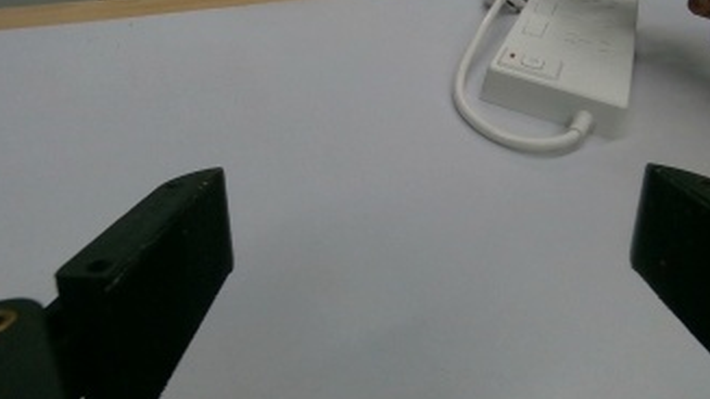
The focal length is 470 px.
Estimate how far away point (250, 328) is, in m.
0.18
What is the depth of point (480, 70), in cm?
34.2
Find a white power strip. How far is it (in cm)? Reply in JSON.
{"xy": [561, 68], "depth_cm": 30.4}
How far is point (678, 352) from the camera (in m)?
0.18
